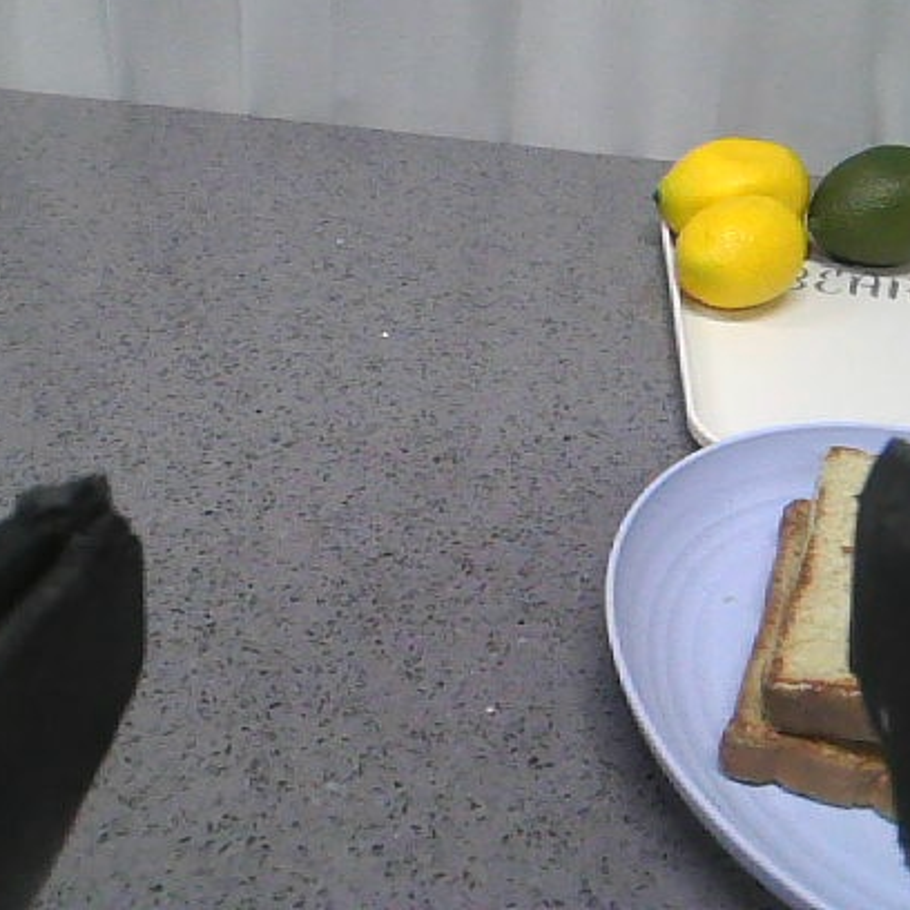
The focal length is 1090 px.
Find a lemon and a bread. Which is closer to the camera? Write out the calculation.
Lemon: at (725, 168), depth ≈ 59.0 cm
Bread: at (833, 775), depth ≈ 30.2 cm
Compare the depths: 30.2 < 59.0
Closer to the camera: bread
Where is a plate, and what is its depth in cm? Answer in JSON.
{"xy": [694, 547], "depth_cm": 38.5}
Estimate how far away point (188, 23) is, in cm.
72.7
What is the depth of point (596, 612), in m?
0.37
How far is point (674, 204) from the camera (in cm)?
60.0
